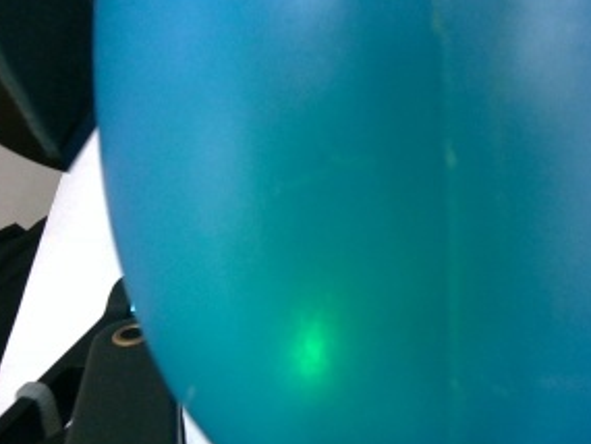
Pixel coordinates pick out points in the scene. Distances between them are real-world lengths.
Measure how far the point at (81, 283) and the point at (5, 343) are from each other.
Straight line: 6.6 in.
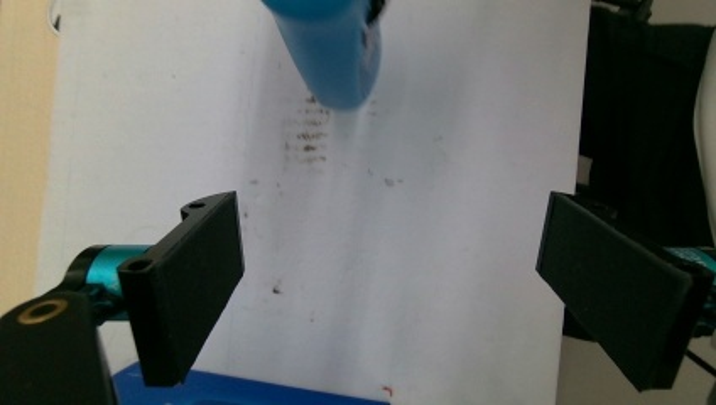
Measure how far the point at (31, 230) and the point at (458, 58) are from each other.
Straight line: 17.9 in.
